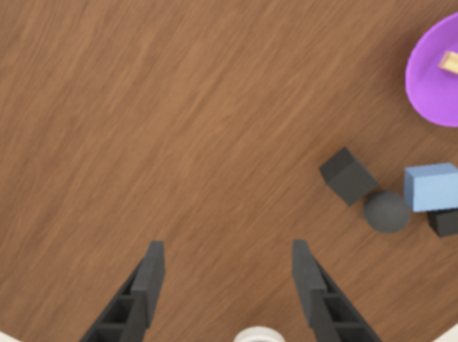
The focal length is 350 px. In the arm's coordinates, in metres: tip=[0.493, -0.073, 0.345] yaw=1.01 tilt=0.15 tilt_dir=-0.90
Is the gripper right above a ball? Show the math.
Ball: at (386, 212)
Spot straight below the gripper: (238, 81)
Offset right in the picture ≈ 0.186 m
Offset up in the picture ≈ -0.156 m
Picture right, in the arm's axes = (cos(yaw), sin(yaw)) = (cos(1.01), sin(1.01)) = (0.532, 0.847)
Picture up, in the arm's axes = (-sin(yaw), cos(yaw)) = (-0.847, 0.532)
Move = offset right × picture right + offset up × picture up = 0.186 × (0.532, 0.847) + (-0.156) × (-0.847, 0.532) = (0.231, 0.075) m
Goal = tip + move = (0.493, -0.073) + (0.231, 0.075) = (0.724, 0.002) m
Length of the move = √(0.231² + 0.075²) = 0.243 m
Lined up (within 0.02 m)? 0.243 ≥ 0.02, so no
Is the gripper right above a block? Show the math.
Block: at (348, 176)
Spot straight below the gripper: (238, 81)
Offset right in the picture ≈ 0.135 m
Offset up in the picture ≈ -0.109 m
Picture right, in the arm's axes = (cos(yaw), sin(yaw)) = (cos(1.01), sin(1.01)) = (0.532, 0.847)
Picture up, in the arm's axes = (-sin(yaw), cos(yaw)) = (-0.847, 0.532)
Move = offset right × picture right + offset up × picture up = 0.135 × (0.532, 0.847) + (-0.109) × (-0.847, 0.532) = (0.164, 0.056) m
Goal = tip + move = (0.493, -0.073) + (0.164, 0.056) = (0.657, -0.017) m
Length of the move = √(0.164² + 0.056²) = 0.173 m
Lined up (within 0.02 m)? 0.173 ≥ 0.02, so no
